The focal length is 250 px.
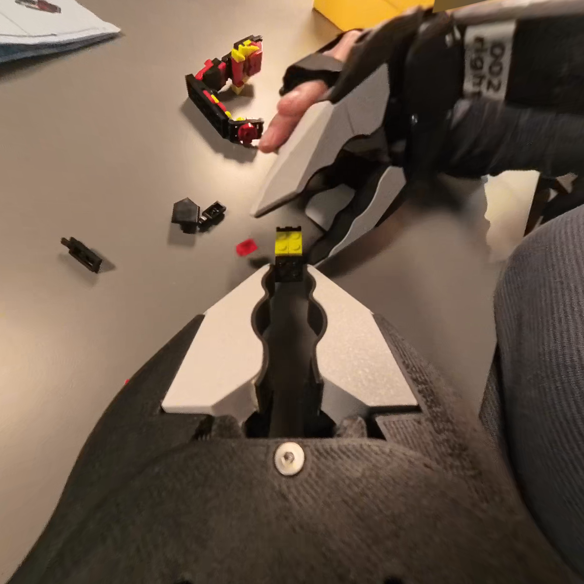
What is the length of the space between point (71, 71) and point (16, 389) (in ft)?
0.700

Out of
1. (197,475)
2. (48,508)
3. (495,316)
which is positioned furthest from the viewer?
(495,316)

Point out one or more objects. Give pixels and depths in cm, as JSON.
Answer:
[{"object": "desk", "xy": [95, 158], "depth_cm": 15.6}, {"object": "partial build", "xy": [210, 107], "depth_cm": 18.7}]

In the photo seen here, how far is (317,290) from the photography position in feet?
0.358

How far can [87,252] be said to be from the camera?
0.417 ft

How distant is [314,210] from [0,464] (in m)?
0.213

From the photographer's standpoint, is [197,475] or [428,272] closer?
[197,475]

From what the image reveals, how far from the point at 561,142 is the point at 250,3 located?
383 mm

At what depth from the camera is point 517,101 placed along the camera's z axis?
13.7cm

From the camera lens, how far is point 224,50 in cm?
24.6

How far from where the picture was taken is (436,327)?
20.4 cm

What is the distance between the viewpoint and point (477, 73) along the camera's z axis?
14.7 centimetres

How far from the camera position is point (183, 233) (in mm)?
158

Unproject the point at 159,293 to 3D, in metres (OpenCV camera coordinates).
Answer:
(-0.075, 0.001, 0.139)

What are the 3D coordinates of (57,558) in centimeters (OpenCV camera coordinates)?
(-3.8, 4.4, 4.0)

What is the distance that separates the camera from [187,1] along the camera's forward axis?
256 millimetres

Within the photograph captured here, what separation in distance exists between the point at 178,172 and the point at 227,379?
0.164 metres

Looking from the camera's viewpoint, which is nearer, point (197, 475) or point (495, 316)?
point (197, 475)
